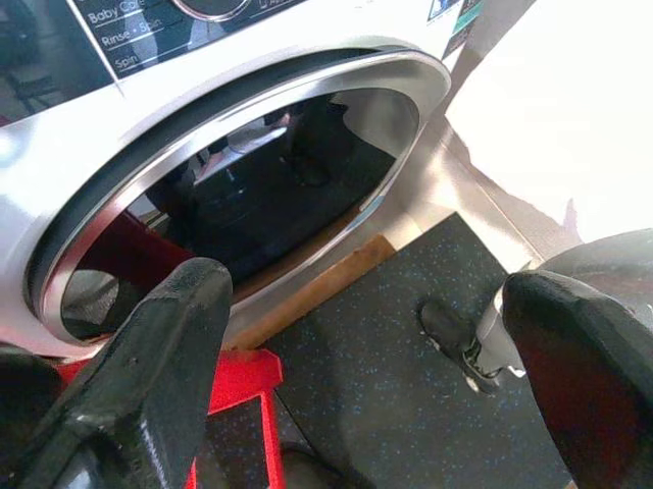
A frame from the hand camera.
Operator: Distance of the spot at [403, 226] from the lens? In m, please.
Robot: 0.897
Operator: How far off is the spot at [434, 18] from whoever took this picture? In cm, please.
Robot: 31.5
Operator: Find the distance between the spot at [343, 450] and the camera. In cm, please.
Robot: 66.6
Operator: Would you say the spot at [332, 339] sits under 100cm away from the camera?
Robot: yep
